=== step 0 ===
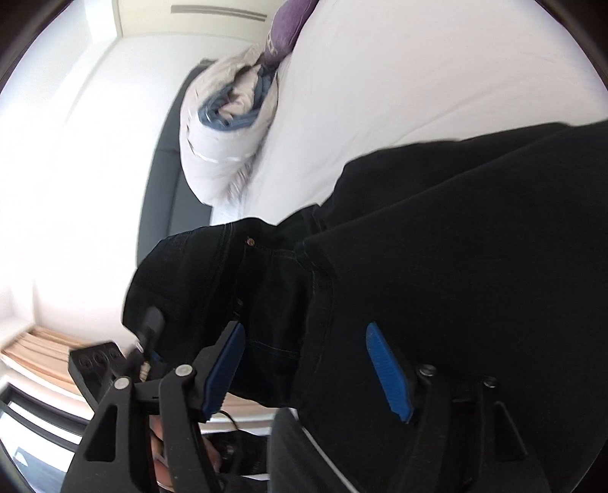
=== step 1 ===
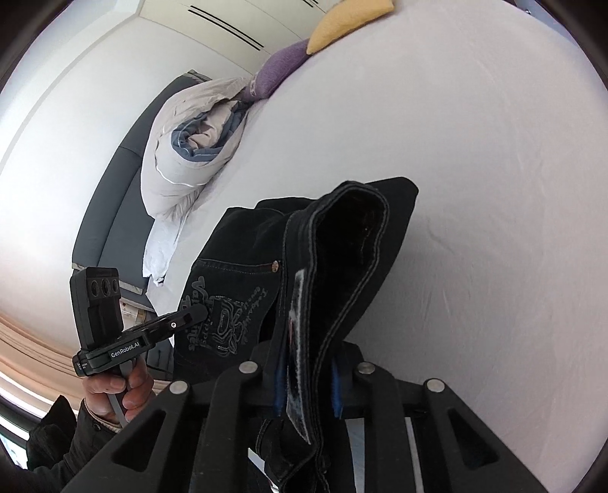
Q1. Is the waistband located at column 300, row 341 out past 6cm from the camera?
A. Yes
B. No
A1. A

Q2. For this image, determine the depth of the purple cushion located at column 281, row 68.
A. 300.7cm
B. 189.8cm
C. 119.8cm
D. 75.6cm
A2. D

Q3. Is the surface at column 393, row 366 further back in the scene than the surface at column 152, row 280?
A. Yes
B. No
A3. B

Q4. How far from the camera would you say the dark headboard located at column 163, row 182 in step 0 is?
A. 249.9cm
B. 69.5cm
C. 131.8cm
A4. C

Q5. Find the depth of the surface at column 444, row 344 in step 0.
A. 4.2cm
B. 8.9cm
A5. B

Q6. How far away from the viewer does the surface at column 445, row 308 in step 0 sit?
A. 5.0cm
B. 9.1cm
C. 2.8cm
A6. B

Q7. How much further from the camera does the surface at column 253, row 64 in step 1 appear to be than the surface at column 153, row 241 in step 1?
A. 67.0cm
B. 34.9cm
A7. A

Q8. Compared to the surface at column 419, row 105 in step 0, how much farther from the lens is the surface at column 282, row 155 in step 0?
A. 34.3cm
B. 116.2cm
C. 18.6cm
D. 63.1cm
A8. A

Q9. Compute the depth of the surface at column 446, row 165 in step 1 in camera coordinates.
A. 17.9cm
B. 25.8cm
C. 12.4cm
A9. A

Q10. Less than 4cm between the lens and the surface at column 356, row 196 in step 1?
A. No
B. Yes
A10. A

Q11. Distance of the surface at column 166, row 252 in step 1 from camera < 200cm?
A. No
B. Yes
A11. B

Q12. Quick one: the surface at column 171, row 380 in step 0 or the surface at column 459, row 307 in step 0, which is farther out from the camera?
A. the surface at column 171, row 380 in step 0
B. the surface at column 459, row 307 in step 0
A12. B

